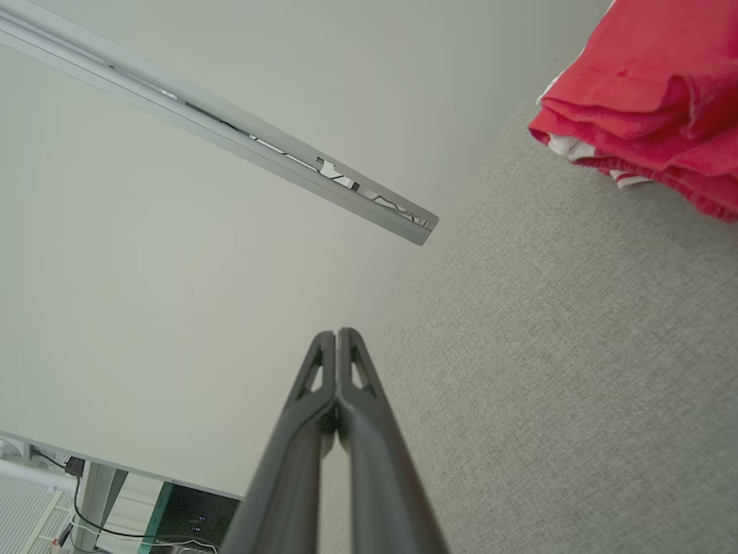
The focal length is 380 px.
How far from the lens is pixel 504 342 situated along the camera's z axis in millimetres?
249

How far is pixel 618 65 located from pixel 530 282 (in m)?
0.125

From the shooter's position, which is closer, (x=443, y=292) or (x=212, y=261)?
(x=443, y=292)

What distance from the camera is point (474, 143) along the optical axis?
0.714m

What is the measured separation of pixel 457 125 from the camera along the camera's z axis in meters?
0.697

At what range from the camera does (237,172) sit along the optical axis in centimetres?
68.7

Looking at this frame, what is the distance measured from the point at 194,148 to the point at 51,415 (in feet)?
2.731

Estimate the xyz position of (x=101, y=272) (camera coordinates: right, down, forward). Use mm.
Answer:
(-561, -10, 743)

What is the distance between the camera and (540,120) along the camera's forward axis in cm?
21.0

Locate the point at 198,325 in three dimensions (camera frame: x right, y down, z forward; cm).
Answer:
(-38.9, 10.9, 82.4)

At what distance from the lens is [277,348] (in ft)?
2.856

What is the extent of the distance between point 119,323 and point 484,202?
0.817 meters

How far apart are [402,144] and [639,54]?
560 mm

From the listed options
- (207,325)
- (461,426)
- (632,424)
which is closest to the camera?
(632,424)

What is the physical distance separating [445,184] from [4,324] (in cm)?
101.1

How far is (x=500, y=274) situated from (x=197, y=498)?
2.197 metres

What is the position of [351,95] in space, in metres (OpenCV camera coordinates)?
(-0.031, -0.302, 0.655)

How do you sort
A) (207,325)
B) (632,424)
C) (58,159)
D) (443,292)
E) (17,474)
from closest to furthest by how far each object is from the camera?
(632,424)
(443,292)
(58,159)
(207,325)
(17,474)

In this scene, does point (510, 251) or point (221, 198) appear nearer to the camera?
point (510, 251)

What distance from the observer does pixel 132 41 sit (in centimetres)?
58.2

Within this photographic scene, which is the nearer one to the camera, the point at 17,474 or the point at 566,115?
the point at 566,115

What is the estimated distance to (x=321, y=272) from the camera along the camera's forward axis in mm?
793

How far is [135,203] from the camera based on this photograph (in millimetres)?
690
